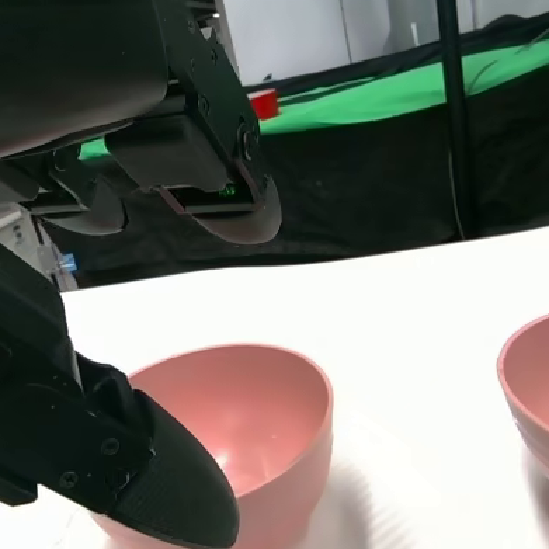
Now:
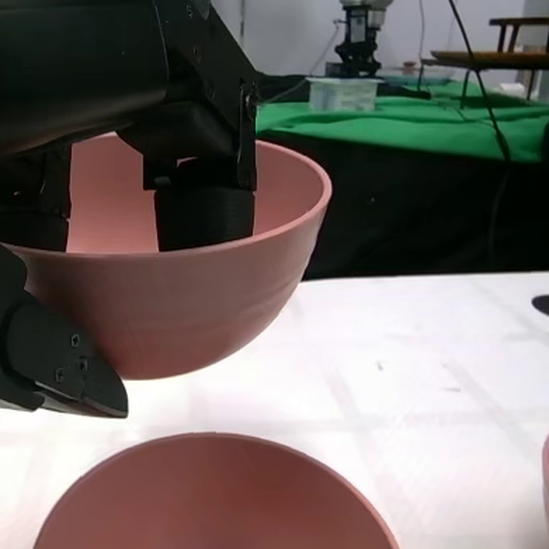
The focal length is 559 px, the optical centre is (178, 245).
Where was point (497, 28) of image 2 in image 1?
out of view
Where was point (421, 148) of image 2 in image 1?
out of view
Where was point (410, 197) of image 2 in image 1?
out of view
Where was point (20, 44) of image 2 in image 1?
on the gripper
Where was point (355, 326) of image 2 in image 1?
out of view
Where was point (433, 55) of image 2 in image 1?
out of view
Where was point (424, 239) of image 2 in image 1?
out of view
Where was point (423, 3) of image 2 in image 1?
out of view
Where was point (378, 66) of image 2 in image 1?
out of view
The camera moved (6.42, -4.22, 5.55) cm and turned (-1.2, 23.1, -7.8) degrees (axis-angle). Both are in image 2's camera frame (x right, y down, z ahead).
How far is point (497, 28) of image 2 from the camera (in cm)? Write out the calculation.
Same point in image 1: out of view, so can't triangulate
Depth ≈ 108.8 cm
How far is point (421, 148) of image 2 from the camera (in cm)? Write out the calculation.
Same point in image 1: out of view, so can't triangulate
Depth ≈ 82.4 cm
